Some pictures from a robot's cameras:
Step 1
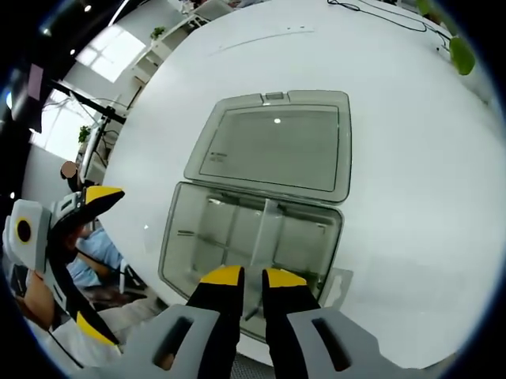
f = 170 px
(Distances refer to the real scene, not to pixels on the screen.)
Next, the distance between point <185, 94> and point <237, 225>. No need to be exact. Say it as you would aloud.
three hundred twenty millimetres

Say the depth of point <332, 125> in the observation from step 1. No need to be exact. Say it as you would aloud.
one hundred thirty-five millimetres

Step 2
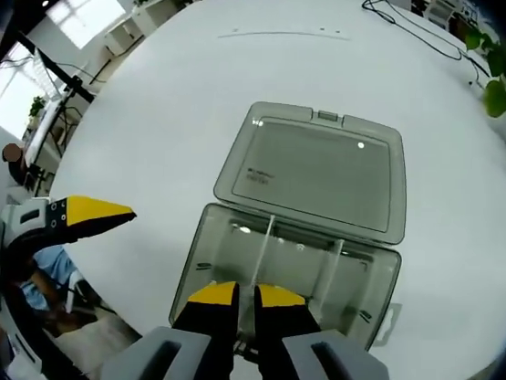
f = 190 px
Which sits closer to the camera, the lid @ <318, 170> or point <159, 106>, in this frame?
the lid @ <318, 170>

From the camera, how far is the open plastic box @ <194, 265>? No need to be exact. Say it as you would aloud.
one hundred forty-five millimetres

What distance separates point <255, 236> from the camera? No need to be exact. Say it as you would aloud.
one hundred seventy-eight millimetres

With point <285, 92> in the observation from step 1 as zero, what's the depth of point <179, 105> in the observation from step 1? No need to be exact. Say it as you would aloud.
one hundred forty-nine millimetres

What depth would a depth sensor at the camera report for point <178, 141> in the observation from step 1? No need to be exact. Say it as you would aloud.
two hundred sixty-three millimetres

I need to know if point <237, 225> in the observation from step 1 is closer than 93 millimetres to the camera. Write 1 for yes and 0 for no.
0

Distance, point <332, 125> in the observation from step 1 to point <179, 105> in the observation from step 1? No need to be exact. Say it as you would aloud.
three hundred seventeen millimetres

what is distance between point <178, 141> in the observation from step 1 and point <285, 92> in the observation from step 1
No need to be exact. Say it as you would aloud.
one hundred ninety-nine millimetres

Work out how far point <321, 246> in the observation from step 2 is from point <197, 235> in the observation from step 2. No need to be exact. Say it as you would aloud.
one hundred seven millimetres

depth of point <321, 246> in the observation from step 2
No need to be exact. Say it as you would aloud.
one hundred sixty millimetres

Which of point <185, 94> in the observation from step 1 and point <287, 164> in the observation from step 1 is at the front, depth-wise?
point <287, 164> in the observation from step 1

